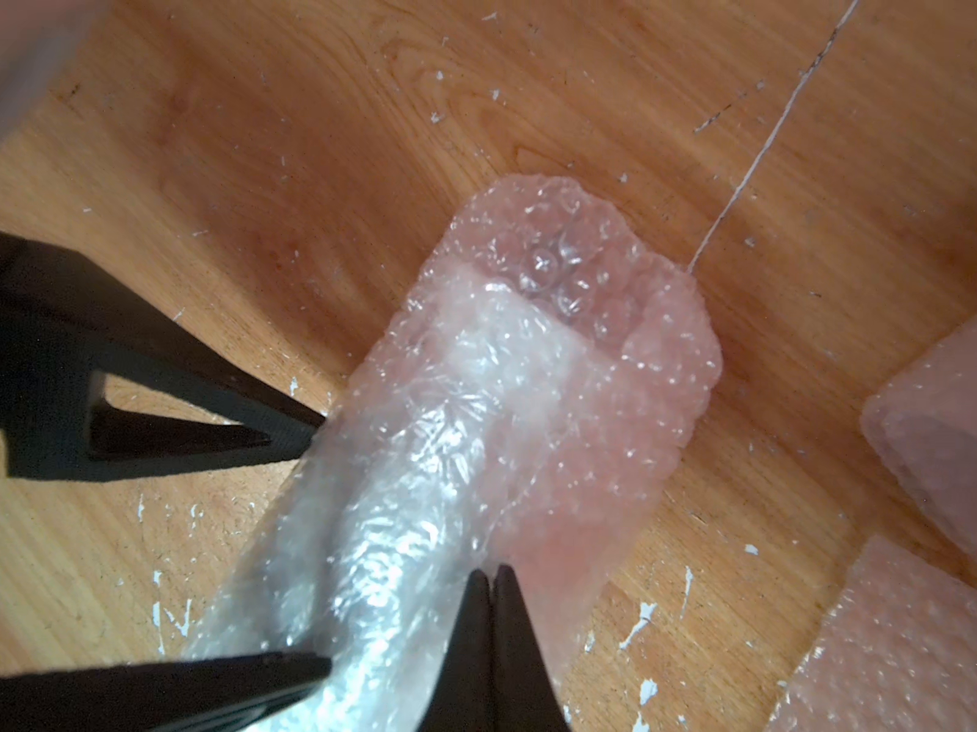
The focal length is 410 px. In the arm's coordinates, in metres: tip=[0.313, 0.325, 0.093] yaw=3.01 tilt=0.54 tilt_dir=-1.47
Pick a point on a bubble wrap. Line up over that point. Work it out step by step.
Bubble wrap: at (922, 657)
Going straight down, the gripper lands at: (521, 501)
Gap right in the image ~ 0.143 m
Gap up in the image ~ -0.043 m
Image right, in the arm's axes = (cos(yaw), sin(yaw)) = (cos(3.01), sin(3.01)) = (-0.991, 0.131)
Image up, in the arm's axes = (-sin(yaw), cos(yaw)) = (-0.131, -0.991)
Move = gap right * image right + gap up * image up = 0.143 * (-0.991, 0.131) + (-0.043) * (-0.131, -0.991) = (-0.136, 0.061) m
Target = tip + move = (0.313, 0.325) + (-0.136, 0.061) = (0.177, 0.386) m
Distance to move = sqrt((-0.136)**2 + 0.061**2) = 0.149 m
Lined up to begin with (within 0.02 m)? 0.149 >= 0.02, so no
